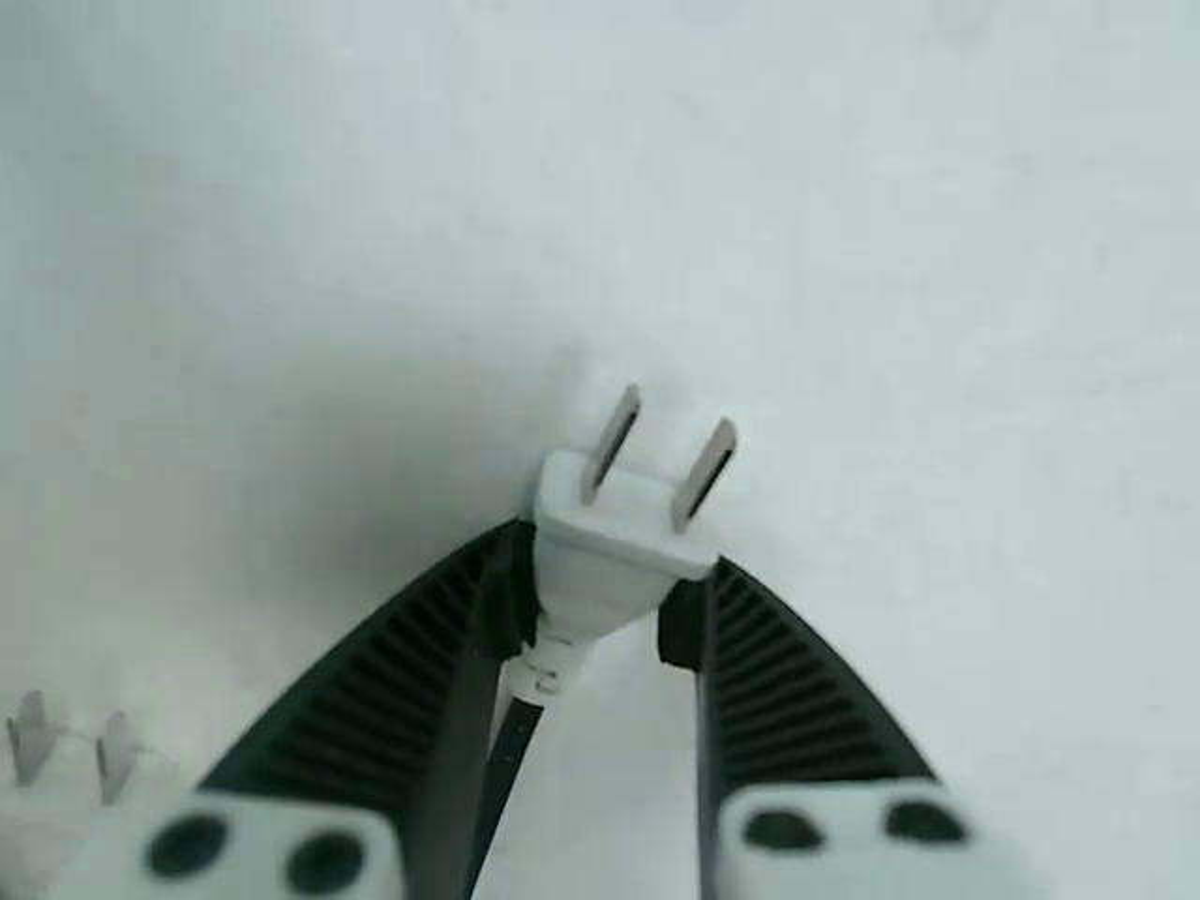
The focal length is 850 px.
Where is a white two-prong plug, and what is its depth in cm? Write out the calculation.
Position in the image: (619, 539)
Edge pixels: (534, 537), (714, 564)
Span in the image = √((714 - 534)² + (564 - 537)²) = 182 px
True span ≈ 2.5 cm
Depth = focal length × true span / span in the image = 850 × 2.5 / 182 = 11.7 cm
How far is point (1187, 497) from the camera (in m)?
0.123
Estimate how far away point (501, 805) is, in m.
0.152
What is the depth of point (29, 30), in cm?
10.8
